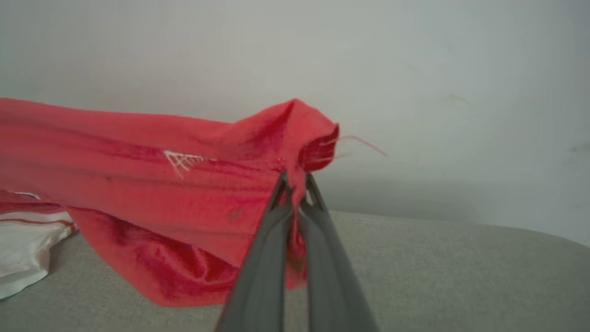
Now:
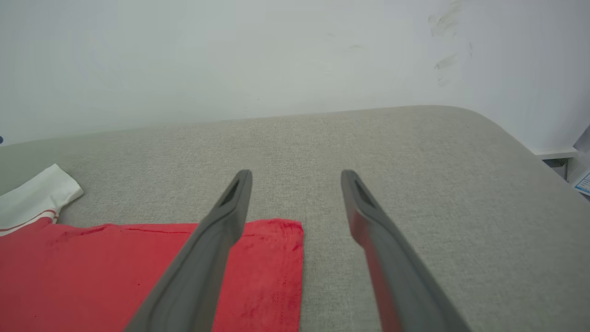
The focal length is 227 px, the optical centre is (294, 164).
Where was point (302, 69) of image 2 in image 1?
[326, 112]
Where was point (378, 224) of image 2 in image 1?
on the gripper
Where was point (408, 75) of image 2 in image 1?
[505, 148]
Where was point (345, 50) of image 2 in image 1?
[415, 95]
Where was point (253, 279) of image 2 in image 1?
out of view
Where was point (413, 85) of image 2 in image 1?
[505, 161]
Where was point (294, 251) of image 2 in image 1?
out of view
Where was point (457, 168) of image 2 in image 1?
out of view
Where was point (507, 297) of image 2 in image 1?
out of view
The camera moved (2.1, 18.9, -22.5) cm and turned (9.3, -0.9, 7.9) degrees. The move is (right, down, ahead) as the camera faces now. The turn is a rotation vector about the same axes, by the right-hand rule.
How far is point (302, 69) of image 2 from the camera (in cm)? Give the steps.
Match in image 1: (326, 112)
Lens distortion: small
Corrected for the turn = (326, 112) rotated by (-9.3, 0.9, -7.9) degrees = (324, 146)
Disparity in y = 146 - 69 = 77 px
Pixels from centre = 146 - 164 = -18 px
Depth = (focal length · move down - pixels from centre · move ahead) / disparity = (227 · 18.9 - (-18) · (-22.5)) / 77 = (4290.3 - 405) / 77 = 3885.3 / 77 = 50.5 cm
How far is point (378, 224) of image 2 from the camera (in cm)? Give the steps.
Match in image 1: it moves with the camera, so can't triangulate
Depth ≈ 7.8 cm
